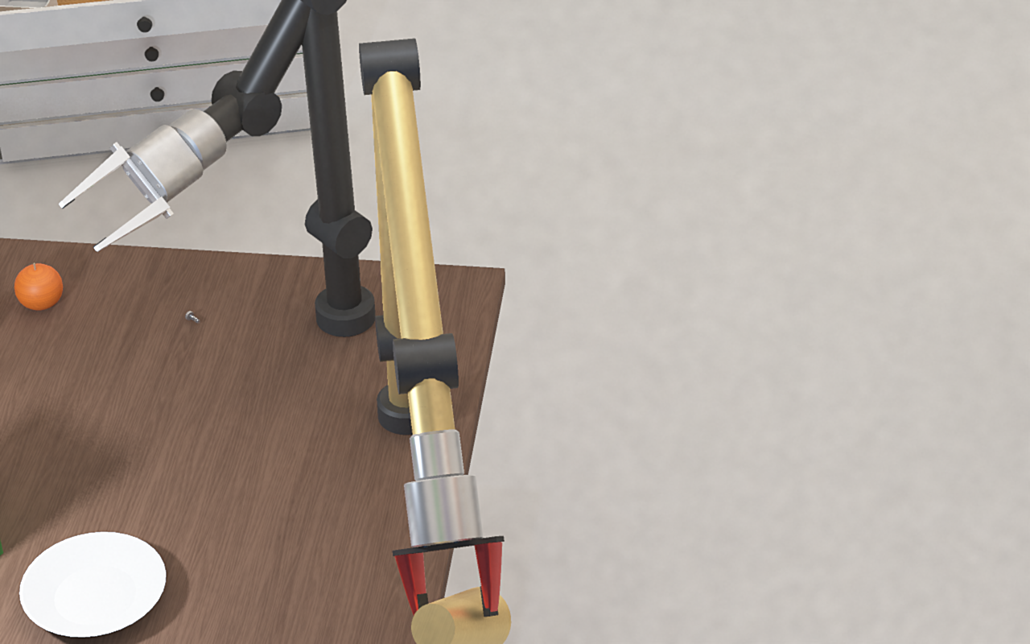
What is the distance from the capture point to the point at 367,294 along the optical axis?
2.81 meters

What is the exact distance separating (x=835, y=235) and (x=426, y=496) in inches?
80.67

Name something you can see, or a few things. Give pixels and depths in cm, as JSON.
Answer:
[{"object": "cup", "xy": [460, 621], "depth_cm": 209.0}]

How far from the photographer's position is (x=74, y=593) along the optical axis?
2.44 metres

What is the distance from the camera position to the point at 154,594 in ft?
7.94

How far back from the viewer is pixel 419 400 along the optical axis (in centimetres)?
214.6

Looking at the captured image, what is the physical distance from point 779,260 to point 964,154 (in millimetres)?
518

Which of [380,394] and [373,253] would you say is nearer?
[380,394]

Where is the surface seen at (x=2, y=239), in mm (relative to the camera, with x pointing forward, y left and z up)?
(2978, 708, 114)

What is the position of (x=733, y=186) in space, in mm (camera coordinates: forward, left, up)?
(4149, -421, 261)

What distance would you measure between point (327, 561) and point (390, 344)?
272 millimetres

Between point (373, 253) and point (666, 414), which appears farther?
point (373, 253)

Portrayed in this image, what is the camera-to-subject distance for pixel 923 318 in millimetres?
3828

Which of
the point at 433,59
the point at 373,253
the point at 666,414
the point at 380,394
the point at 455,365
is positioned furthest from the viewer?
the point at 433,59

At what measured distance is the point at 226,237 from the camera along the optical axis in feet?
13.27

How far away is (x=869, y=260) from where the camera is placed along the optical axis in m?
3.96

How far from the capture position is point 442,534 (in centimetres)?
211.3

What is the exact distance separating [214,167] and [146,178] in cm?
173.6
